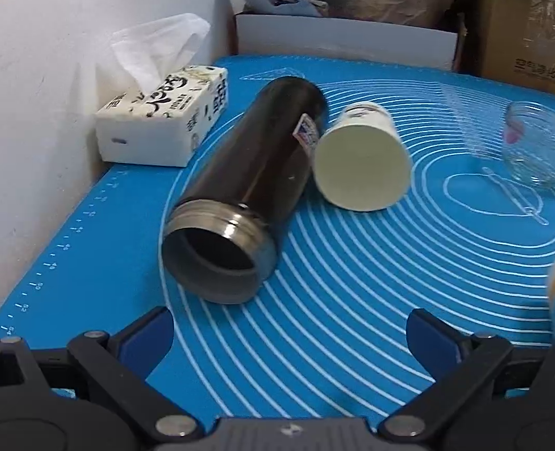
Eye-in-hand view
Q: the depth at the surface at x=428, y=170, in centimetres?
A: Roughly 32.4 cm.
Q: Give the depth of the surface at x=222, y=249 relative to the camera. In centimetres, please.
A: I'd estimate 19.5 cm.
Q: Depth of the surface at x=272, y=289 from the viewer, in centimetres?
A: Looks like 22.7 cm.
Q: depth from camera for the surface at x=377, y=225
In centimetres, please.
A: That's 26.9 cm.
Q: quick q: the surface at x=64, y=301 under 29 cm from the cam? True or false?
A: true
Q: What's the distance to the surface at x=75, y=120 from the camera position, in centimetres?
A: It's about 29.8 cm away.
